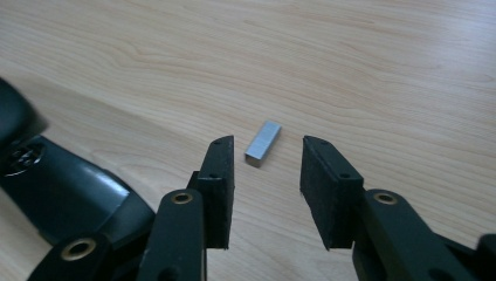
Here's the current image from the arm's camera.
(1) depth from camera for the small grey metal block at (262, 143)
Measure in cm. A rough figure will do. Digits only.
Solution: 18
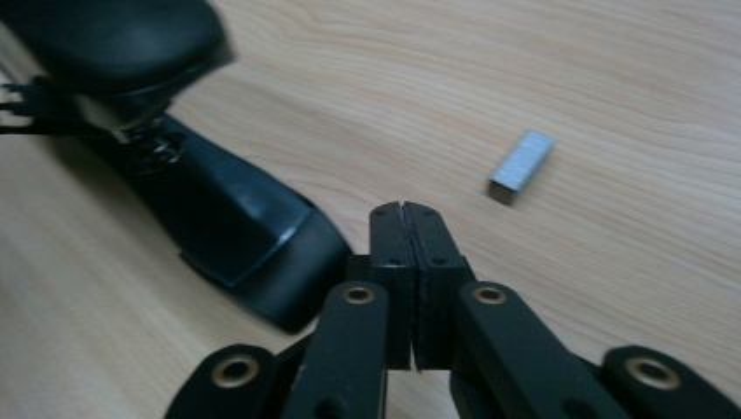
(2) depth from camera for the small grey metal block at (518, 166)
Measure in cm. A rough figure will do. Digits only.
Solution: 16
